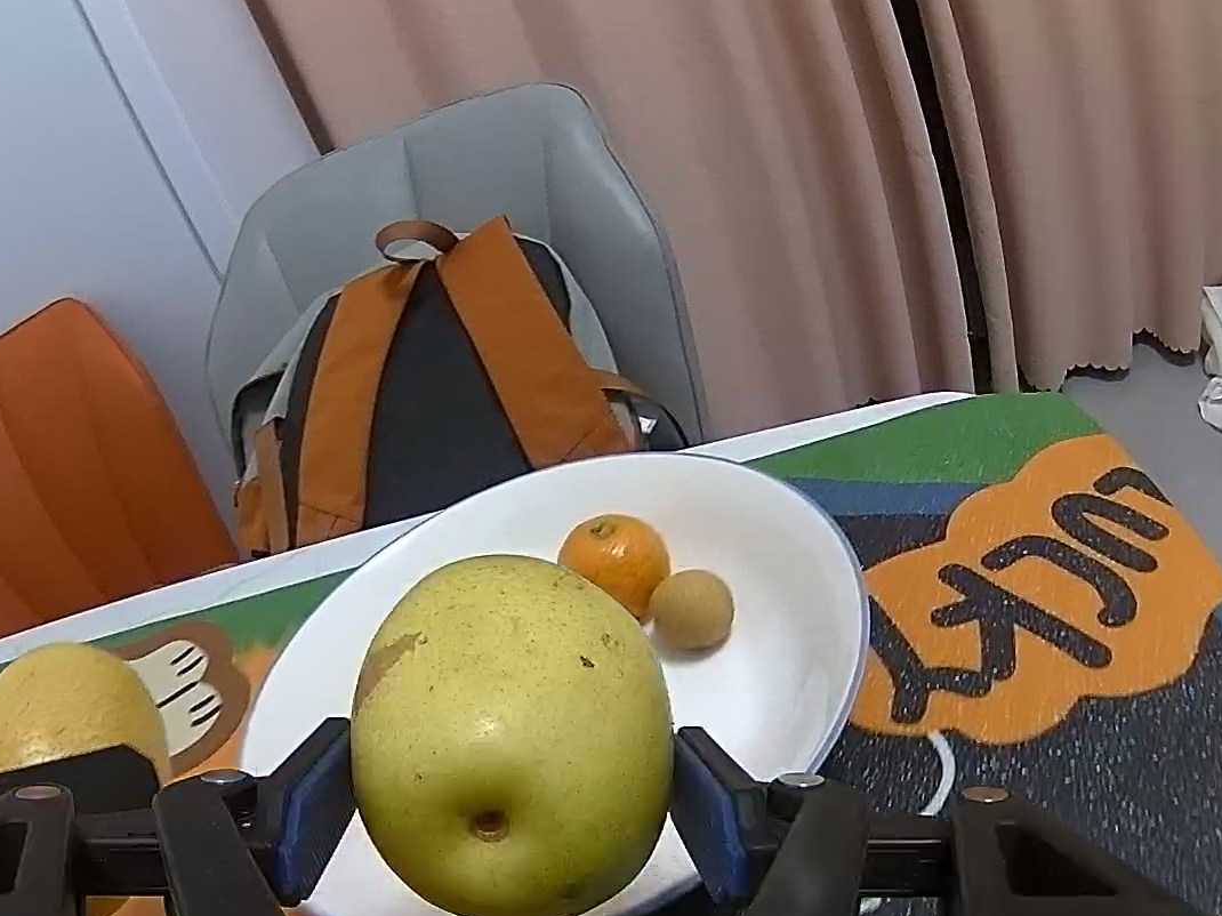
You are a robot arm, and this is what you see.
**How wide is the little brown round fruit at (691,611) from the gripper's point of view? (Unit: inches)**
Around 1.1 inches, I'd say.

